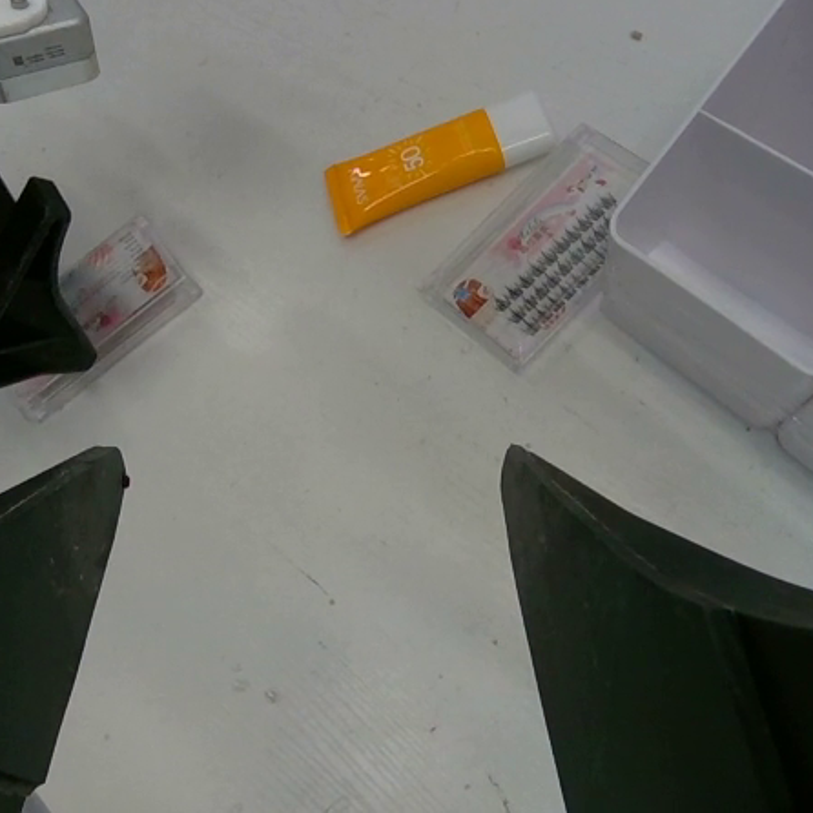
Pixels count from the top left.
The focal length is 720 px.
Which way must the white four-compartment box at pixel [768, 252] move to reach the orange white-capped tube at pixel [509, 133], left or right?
left
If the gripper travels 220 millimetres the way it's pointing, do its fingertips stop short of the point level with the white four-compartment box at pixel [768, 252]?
No.
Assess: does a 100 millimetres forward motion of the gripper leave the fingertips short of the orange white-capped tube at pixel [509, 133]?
Yes.
